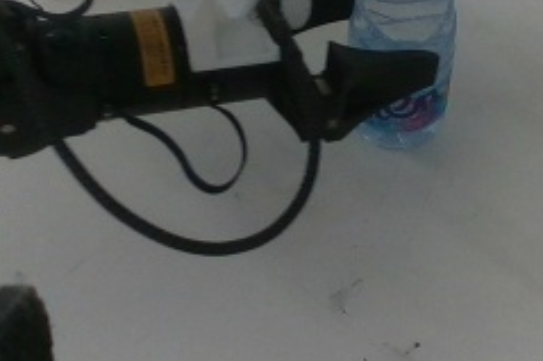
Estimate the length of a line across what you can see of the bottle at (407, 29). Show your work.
Physical size ≈ 6.0 cm
Opposite edges: (351, 29), (455, 29)
Apparent size = 455 − 351 = 104 px
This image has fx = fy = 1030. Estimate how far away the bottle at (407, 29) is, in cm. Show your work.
Distance = focal length × physical size ÷ apparent size = 1030 × 6.0 ÷ 104 = 59.4 cm
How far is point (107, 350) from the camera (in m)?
0.58
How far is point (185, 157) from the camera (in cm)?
65.7
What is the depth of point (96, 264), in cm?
61.1
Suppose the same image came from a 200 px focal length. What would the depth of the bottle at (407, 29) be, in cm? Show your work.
Distance = focal length × physical size ÷ apparent size = 200 × 6.0 ÷ 104 = 11.5 cm
